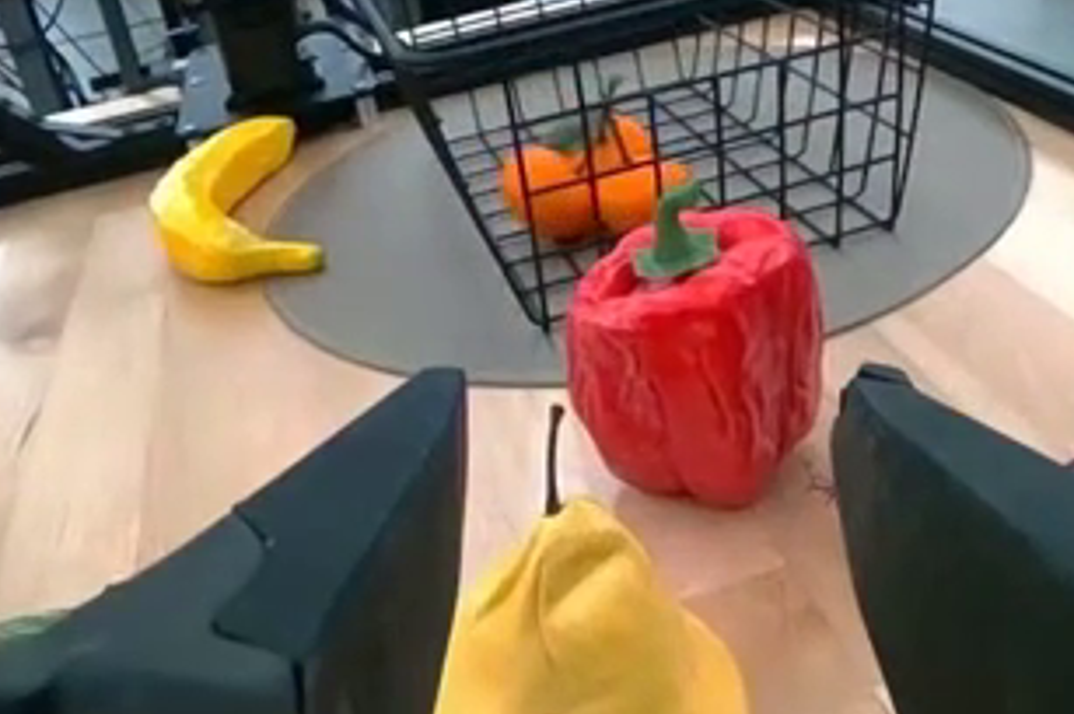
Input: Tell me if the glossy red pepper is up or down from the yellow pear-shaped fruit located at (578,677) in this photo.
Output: up
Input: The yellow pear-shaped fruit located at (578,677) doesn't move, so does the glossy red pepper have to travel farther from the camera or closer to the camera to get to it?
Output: closer
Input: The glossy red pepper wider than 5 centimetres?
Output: yes
